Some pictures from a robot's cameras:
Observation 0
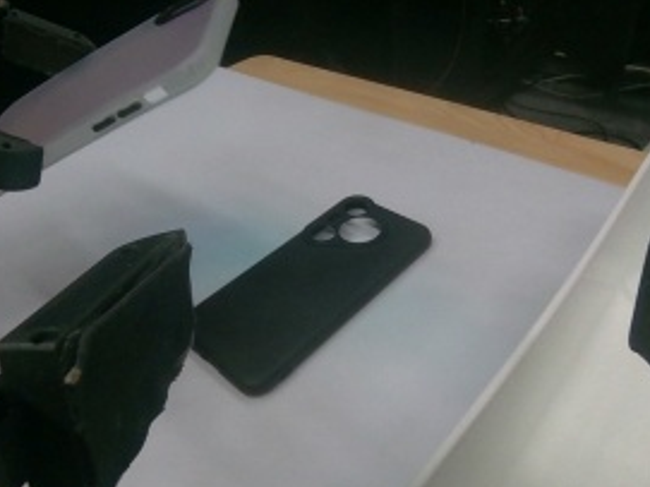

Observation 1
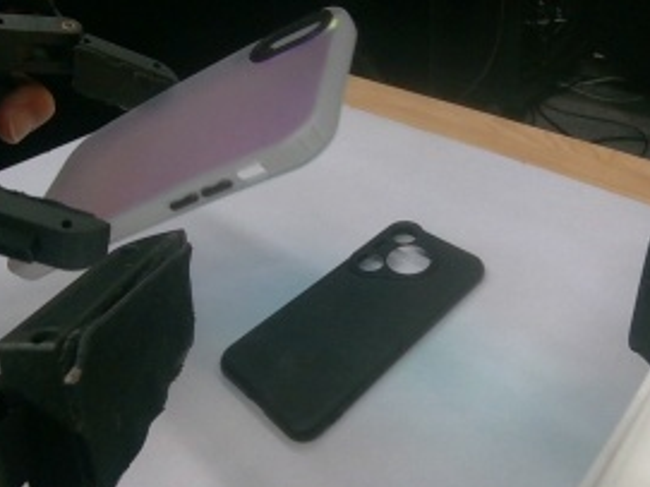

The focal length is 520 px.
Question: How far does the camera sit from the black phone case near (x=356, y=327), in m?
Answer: Approximately 0.30m.

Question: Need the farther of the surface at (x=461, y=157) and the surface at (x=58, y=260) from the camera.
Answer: The surface at (x=461, y=157).

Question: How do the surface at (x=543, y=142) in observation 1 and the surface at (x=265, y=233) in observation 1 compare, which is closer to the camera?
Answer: The surface at (x=265, y=233) in observation 1.

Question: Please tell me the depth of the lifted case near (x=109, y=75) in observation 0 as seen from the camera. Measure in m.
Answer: Approximately 0.22m.

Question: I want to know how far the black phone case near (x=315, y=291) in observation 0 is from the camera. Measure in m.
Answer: Approximately 0.32m.

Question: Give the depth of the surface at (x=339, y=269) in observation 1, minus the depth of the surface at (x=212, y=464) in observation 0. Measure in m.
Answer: 0.09m.

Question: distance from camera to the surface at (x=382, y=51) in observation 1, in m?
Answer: Approximately 1.57m.

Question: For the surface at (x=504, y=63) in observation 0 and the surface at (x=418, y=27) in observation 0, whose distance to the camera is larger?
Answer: The surface at (x=504, y=63) in observation 0.

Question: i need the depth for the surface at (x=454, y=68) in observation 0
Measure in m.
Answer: Approximately 1.56m.

